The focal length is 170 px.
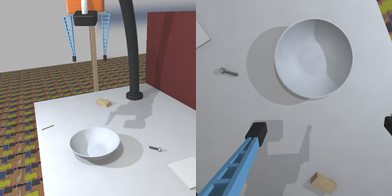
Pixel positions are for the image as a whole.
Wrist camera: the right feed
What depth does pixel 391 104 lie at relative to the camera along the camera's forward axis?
1.376 ft

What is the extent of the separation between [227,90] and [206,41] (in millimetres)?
116

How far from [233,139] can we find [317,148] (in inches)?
9.13

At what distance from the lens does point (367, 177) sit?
50.5 centimetres

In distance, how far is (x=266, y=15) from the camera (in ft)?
1.234

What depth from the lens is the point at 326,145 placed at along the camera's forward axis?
1.560 ft

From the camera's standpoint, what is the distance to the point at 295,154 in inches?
19.39

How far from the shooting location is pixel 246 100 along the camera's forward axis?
0.447 meters

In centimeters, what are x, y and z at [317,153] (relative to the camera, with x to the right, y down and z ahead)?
(7.0, 16.0, 48.6)

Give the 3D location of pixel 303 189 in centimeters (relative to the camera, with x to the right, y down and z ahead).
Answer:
(3.0, 28.9, 53.6)

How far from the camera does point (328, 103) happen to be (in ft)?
1.418

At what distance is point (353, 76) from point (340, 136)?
0.172 metres

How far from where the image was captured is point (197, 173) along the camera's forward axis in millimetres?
537

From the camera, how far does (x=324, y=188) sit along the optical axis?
501 millimetres

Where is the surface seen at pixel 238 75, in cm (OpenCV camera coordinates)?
(-13.0, -5.4, 42.6)
